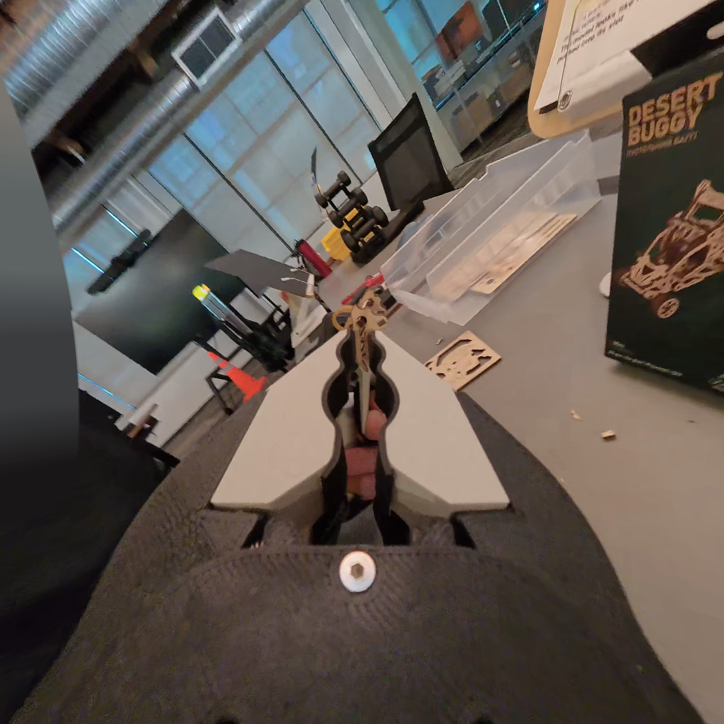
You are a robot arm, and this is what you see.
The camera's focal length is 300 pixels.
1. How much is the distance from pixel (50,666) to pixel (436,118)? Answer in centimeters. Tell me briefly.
Roughly 574.1 cm.
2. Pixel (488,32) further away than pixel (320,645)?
Yes
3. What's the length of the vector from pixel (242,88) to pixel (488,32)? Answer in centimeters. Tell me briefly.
About 336.4 cm, straight-line.
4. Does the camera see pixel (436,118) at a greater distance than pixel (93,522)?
Yes
